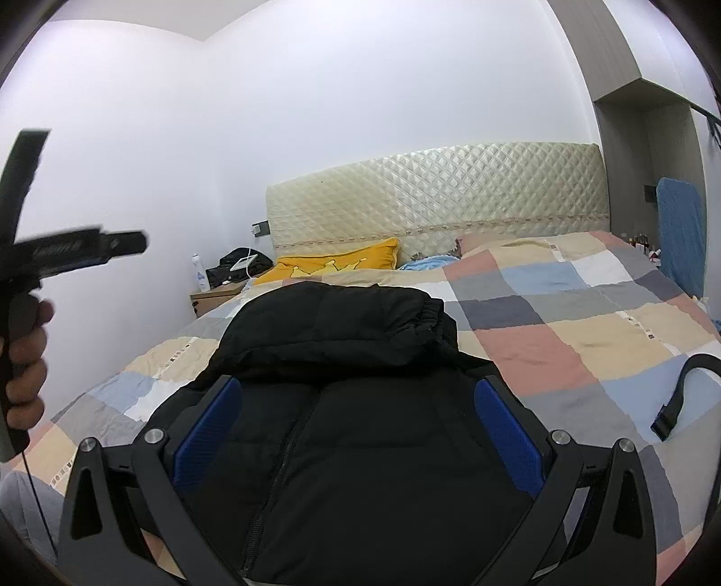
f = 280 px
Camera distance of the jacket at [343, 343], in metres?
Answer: 0.414 m.
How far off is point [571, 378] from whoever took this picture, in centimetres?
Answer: 33.6 cm.
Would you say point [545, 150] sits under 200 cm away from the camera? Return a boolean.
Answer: True
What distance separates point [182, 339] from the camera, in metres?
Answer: 0.802 m.
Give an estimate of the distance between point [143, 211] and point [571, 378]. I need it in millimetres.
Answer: 1775 mm.
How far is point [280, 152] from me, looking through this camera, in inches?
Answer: 53.3 in.
